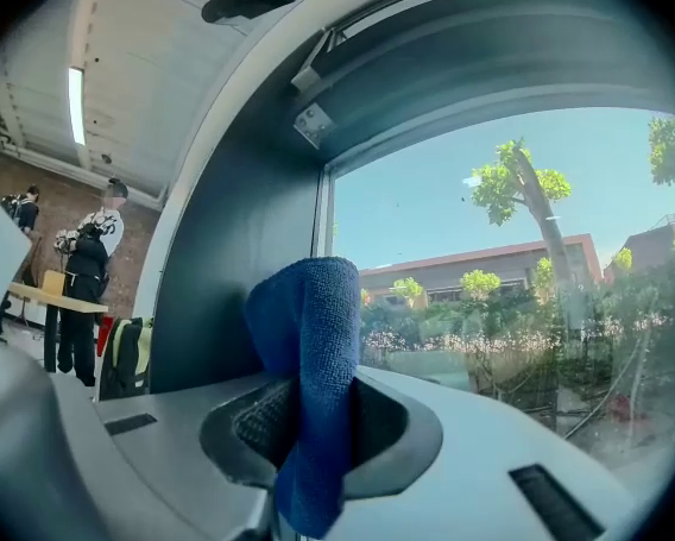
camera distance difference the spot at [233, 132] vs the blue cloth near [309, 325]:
3cm
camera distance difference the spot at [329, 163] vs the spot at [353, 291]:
12cm
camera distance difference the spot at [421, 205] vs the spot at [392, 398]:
10cm
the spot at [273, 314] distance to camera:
10cm
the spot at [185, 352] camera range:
8cm
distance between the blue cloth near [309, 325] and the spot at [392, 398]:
5cm
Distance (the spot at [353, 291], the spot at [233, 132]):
16cm
